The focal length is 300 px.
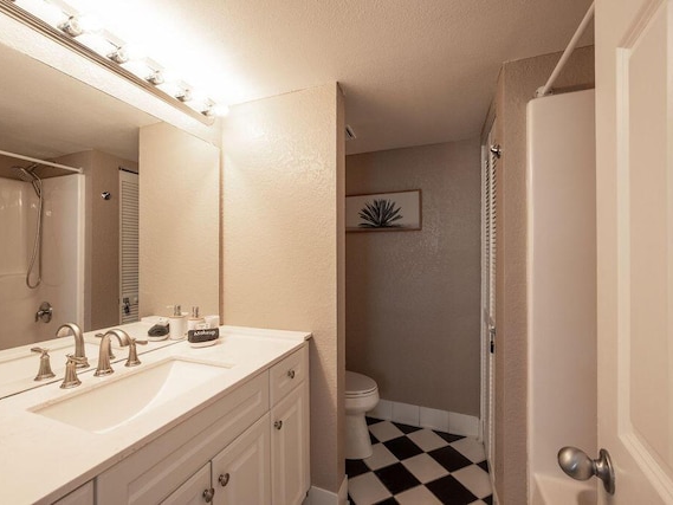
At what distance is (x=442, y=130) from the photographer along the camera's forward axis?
2.11m

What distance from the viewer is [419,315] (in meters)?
2.37

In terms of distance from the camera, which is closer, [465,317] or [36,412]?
[36,412]

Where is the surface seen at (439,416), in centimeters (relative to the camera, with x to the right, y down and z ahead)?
(78, 125, 231)

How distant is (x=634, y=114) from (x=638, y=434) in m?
0.51

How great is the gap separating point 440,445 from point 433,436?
10 centimetres

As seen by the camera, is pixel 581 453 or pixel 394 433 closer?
pixel 581 453

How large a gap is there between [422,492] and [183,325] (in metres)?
1.58

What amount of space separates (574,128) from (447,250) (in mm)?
1203

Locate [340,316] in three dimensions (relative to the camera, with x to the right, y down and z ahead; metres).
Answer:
(0.02, 0.33, 1.55)

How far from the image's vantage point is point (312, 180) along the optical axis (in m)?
1.54

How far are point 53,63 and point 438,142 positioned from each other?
2191mm

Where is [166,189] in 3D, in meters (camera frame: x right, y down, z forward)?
(-0.85, -0.31, 1.46)

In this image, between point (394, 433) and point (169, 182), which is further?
point (394, 433)

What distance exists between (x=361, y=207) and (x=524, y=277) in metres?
1.44

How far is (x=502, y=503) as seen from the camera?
143 centimetres

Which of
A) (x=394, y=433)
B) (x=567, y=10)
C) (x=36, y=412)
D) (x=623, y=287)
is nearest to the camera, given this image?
(x=623, y=287)

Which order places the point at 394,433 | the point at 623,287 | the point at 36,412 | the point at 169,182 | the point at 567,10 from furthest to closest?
the point at 394,433
the point at 169,182
the point at 567,10
the point at 36,412
the point at 623,287

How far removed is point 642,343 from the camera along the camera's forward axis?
0.47m

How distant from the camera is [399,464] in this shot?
191 centimetres

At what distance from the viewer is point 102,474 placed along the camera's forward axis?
1.93ft

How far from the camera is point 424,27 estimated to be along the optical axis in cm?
116

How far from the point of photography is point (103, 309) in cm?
116
